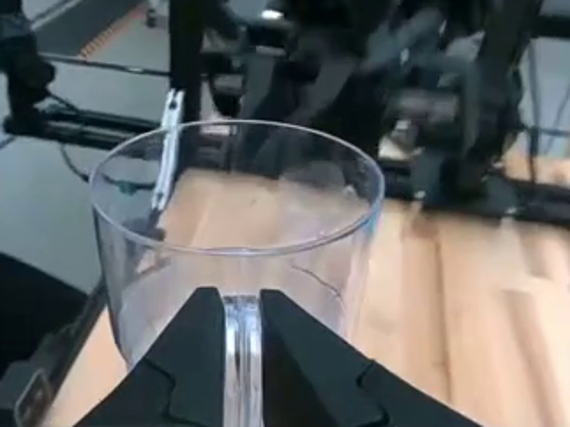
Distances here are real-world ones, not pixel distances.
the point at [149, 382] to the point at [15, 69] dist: 78.2 cm
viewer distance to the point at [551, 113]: 296.8 cm
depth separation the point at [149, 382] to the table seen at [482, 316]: 55.2 cm
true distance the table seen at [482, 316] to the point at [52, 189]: 177.2 cm
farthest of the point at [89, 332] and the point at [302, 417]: The point at [89, 332]
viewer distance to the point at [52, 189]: 202.4 cm
